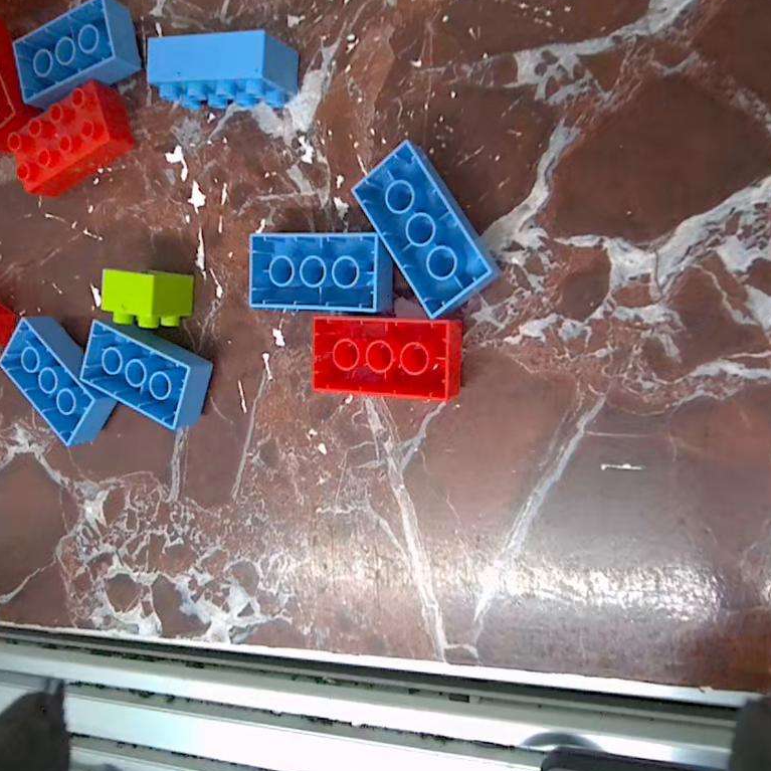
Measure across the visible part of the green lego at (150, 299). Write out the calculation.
Real size ~ 4.2 cm
Edge pixels: (103, 297), (193, 302)
Apparent size = sqrt((193 - 103)**2 + (302 - 297)**2) = 90 px
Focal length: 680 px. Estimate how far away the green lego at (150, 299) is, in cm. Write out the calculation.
Distance = focal length * real size / apparent size = 680 * 4.2 / 90 = 31.7 cm
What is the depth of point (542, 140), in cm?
28.5
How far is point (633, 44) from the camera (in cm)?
27.0
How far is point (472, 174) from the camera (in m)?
0.296
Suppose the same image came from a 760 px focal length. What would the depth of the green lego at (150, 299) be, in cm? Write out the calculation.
Distance = focal length * real size / apparent size = 760 * 4.2 / 90 = 35.5 cm
